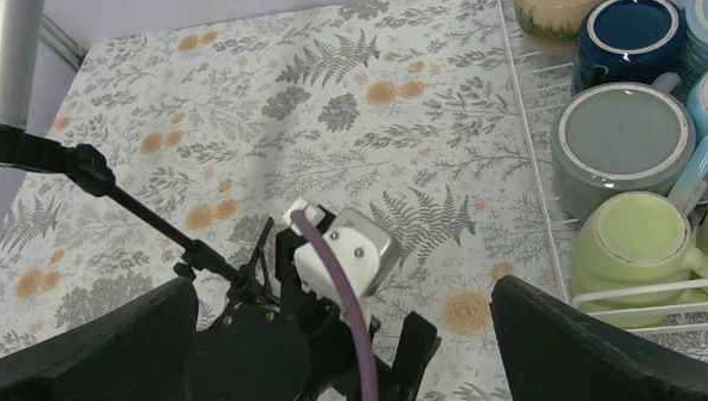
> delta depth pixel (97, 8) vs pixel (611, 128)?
Depth difference is 48.3 cm.
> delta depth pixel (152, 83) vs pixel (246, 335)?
Depth difference is 59.8 cm.
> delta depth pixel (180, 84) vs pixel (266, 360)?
Depth difference is 57.7 cm.
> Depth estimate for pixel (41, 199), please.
About 80.4 cm from the camera.
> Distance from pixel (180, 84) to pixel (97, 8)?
About 22.9 cm.
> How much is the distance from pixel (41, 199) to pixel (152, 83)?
25.5 cm
